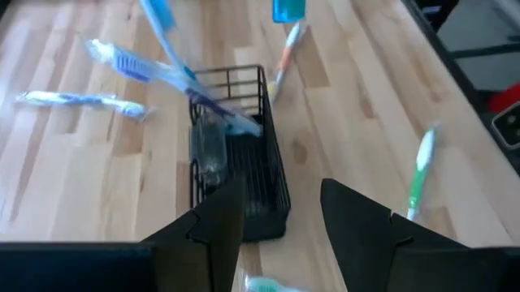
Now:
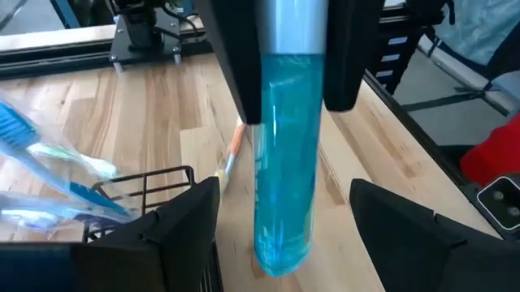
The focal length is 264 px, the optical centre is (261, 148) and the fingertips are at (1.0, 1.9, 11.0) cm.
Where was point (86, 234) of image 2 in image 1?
[191, 102]
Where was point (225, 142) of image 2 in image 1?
[275, 60]
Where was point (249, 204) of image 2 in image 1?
[294, 112]
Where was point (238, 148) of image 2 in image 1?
[286, 65]
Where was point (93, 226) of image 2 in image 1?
[194, 99]
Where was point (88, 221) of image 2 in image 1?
[192, 95]
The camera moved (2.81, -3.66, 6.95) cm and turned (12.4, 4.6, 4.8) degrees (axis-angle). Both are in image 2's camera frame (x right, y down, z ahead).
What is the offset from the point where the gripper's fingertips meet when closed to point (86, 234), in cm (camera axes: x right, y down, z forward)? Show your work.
Same point in image 1: (191, 102)
Lens distortion: small
Without the rotation = (191, 102) rotated by (-12.4, -4.6, -4.8) degrees = (167, 166)
Shift in x = 167 - 86 = 81 px
Pixels from centre = 167 - 261 = -94 px
Depth = (focal length · move right - pixels from centre · move ahead) / shift = (264 · 2.81 - (-94) · 6.95) / 81 = (741.84 - (-653.3)) / 81 = 1395.14 / 81 = 17.2 cm
Right of the camera = (x - centre x) · depth / focal length = (86 - 261) · 17.2 / 264 = -11.4 cm
Down from the camera = (y - centre y) · depth / focal length = (234 - 148) · 17.2 / 264 = 5.6 cm
From the fingertips = (right, down, depth) - fingertips = (-11.4, 5.6, 17.2) - (1.0, 1.9, 11.0) = (-12.4, 3.7, 6.2) cm
Is that point where the fingertips would close? no
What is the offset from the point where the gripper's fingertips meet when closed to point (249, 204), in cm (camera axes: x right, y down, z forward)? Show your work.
Same point in image 1: (294, 112)
Lens distortion: small
Without the rotation = (294, 112) rotated by (-12.4, -4.6, -4.8) degrees = (272, 168)
Shift in y = 168 - 204 = -36 px
Pixels from centre = 168 - 148 = 20 px
Depth = (focal length · move down - pixels from centre · move ahead) / shift = (264 · (-3.66) - 20 · 6.95) / (-36) = (-966.24 - 139) / (-36) = -1105.24 / (-36) = 30.7 cm
Right of the camera = (x - centre x) · depth / focal length = (249 - 261) · 30.7 / 264 = -1.4 cm
Down from the camera = (y - centre y) · depth / focal length = (204 - 148) · 30.7 / 264 = 6.5 cm
From the fingertips = (right, down, depth) - fingertips = (-1.4, 6.5, 30.7) - (1.0, 1.9, 11.0) = (-2.4, 4.6, 19.7) cm
Is that point where the fingertips would close? no
